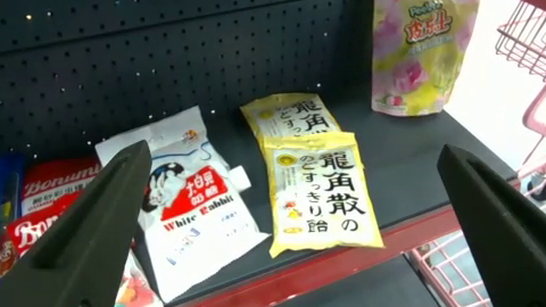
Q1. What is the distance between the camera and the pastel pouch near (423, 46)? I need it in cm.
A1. Approximately 57.3 cm.

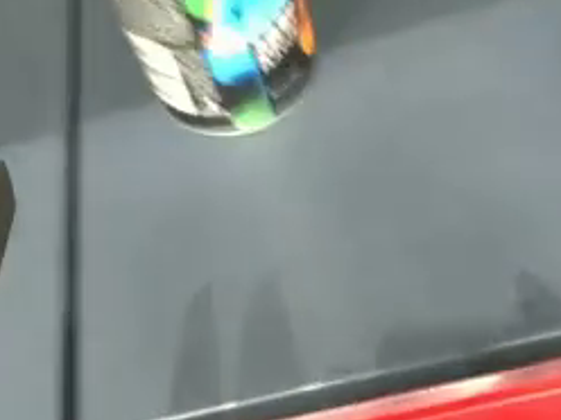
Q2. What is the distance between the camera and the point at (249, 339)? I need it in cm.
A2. Approximately 22.9 cm.

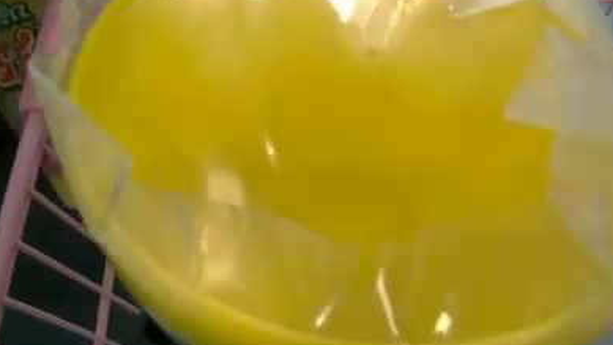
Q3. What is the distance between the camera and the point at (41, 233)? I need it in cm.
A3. Approximately 42.1 cm.

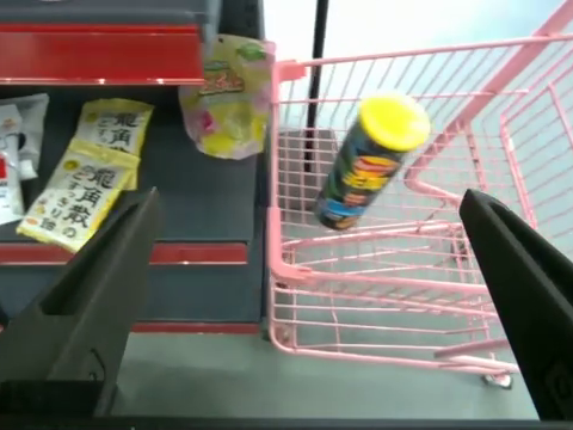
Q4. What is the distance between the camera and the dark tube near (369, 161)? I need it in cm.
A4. Approximately 40.4 cm.

